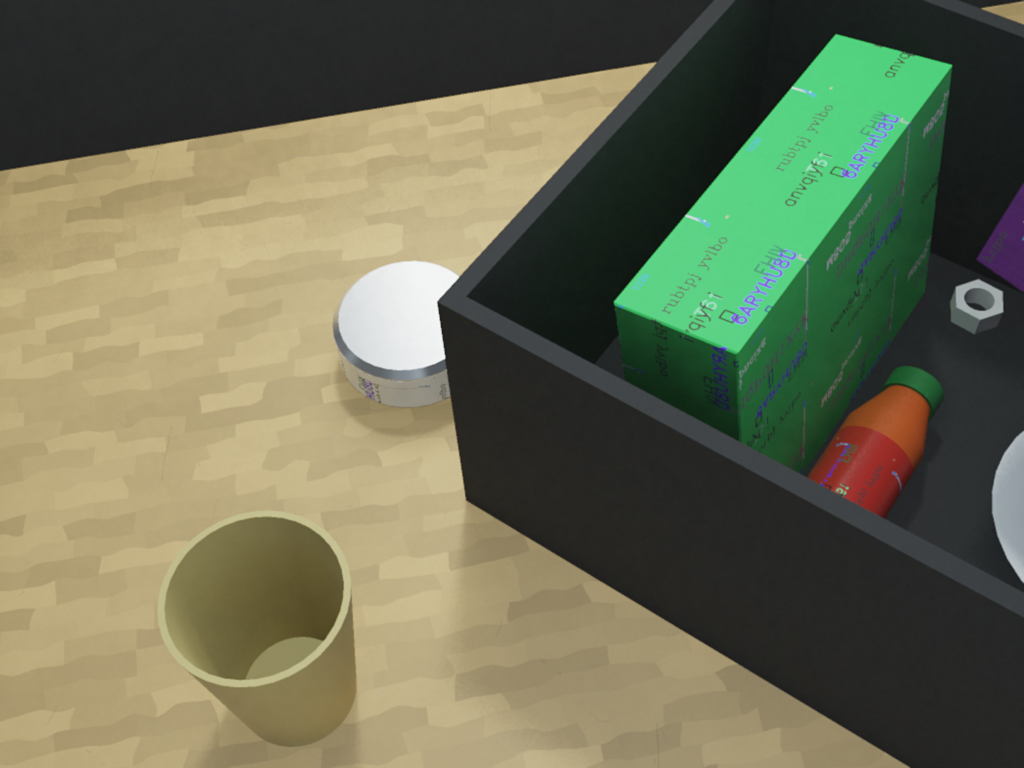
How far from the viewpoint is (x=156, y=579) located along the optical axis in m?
0.685

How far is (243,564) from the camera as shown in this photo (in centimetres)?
60.5

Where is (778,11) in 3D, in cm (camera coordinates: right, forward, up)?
(14.7, 72.4, 20.5)

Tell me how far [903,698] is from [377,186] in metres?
0.457

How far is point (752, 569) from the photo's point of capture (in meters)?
0.566

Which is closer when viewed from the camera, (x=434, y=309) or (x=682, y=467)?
(x=682, y=467)

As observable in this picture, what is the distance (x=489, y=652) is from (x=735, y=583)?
0.452ft

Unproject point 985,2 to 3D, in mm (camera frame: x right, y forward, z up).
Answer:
(405, 1125, 327)

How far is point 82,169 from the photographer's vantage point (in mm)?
862

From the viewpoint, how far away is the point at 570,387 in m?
0.548

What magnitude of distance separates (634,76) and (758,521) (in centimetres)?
44.3

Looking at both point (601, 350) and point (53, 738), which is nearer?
point (53, 738)

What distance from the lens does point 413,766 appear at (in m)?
0.621

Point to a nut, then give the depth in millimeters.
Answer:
(979, 297), 756 millimeters

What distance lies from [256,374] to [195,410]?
4.0cm

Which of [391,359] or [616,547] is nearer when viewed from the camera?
[616,547]

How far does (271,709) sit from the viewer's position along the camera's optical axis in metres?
0.570

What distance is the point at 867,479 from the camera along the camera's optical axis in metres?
0.648

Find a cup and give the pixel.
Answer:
(265, 623)
